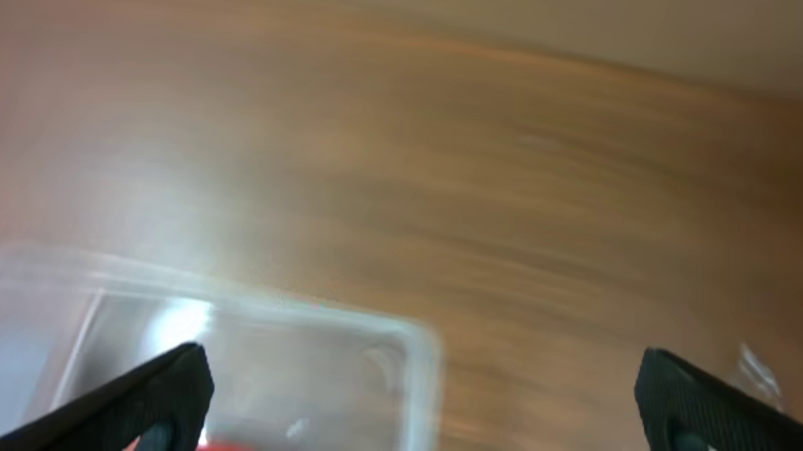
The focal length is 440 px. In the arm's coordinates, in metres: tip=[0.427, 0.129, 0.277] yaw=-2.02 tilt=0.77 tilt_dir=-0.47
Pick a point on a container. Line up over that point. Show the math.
Container: at (325, 370)
Where the gripper would land: (414, 364)
Gap right in the picture ~ -0.075 m
Gap up in the picture ~ -0.005 m
Picture right, in the arm's axes = (cos(yaw), sin(yaw)) = (cos(-2.02), sin(-2.02)) = (-0.434, -0.901)
Picture up, in the arm's axes = (-sin(yaw), cos(yaw)) = (0.901, -0.434)
Move = gap right * picture right + gap up * picture up = -0.075 * (-0.434, -0.901) + (-0.005) * (0.901, -0.434) = (0.028, 0.070) m
Goal = tip + move = (0.427, 0.129) + (0.028, 0.070) = (0.455, 0.199) m
Distance to move = sqrt(0.028**2 + 0.070**2) = 0.075 m
Lined up to begin with (within 0.02 m)? 0.075 >= 0.02, so no
